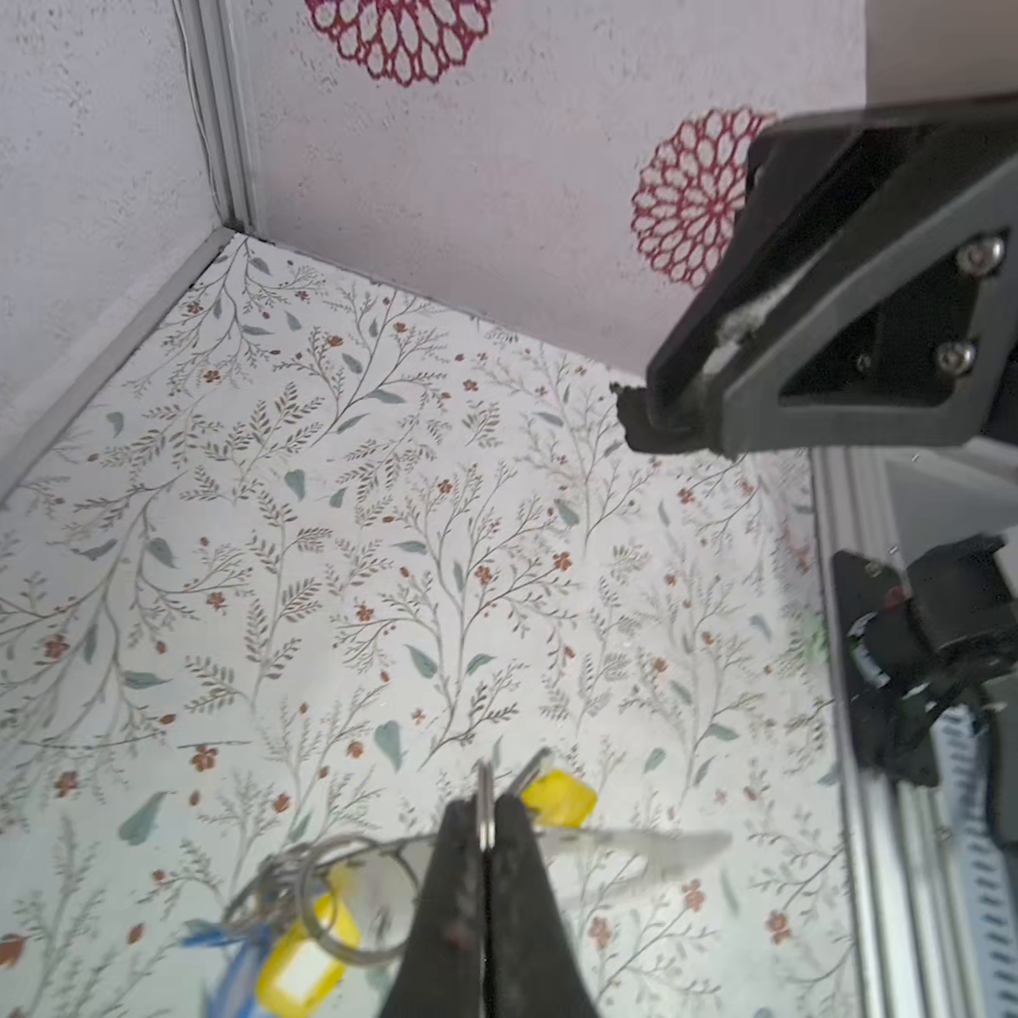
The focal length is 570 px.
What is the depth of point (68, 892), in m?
0.340
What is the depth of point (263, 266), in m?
0.645
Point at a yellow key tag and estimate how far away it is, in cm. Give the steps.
Location: (557, 797)
Edges: (532, 782), (584, 820)
Size in pixels = √((584 - 532)² + (820 - 782)²) = 64 px
Actual size ≈ 4.5 cm
Distance = focal length × actual size / size in pixels = 570 × 4.5 / 64 = 40.1 cm
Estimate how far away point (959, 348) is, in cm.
12.7
